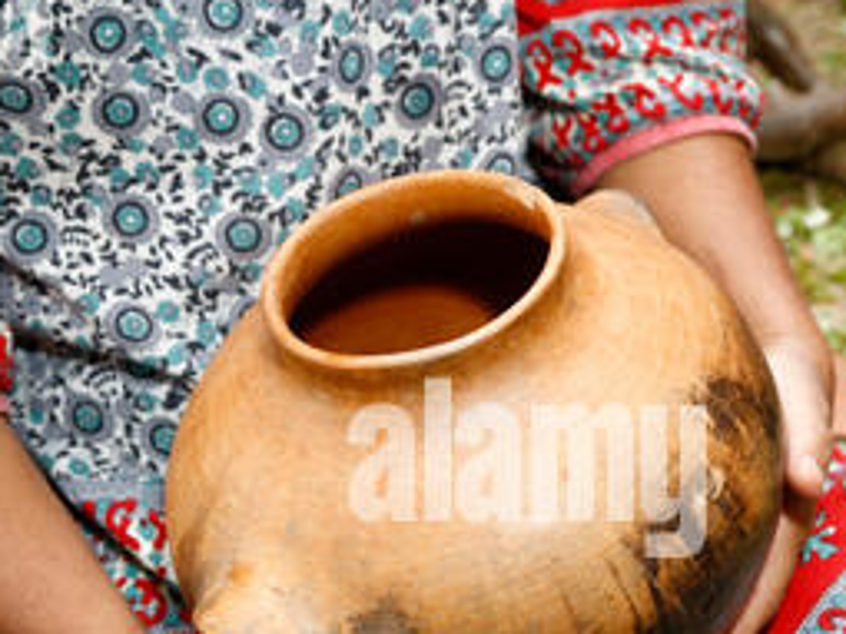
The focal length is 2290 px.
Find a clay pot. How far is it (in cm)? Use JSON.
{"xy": [479, 466], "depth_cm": 86.5}
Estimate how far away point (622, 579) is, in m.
0.870
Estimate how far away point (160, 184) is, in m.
1.020
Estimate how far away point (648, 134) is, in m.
1.124
